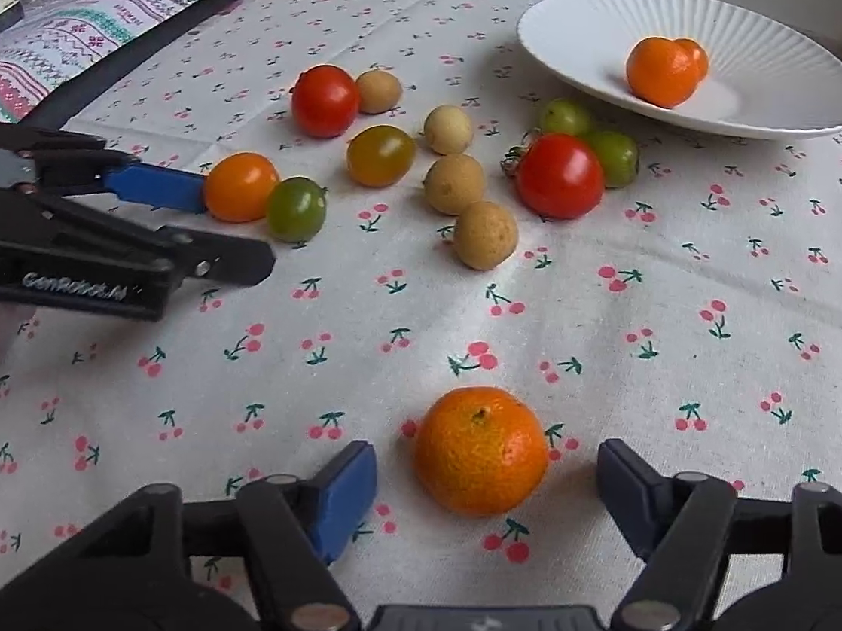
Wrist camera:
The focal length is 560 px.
distance from camera to the orange at 478,449 (millimeters)? No need to be exact.
143mm
How wide is the orange at 478,449, for grasping purposes (millimeters)? No need to be exact.
36mm
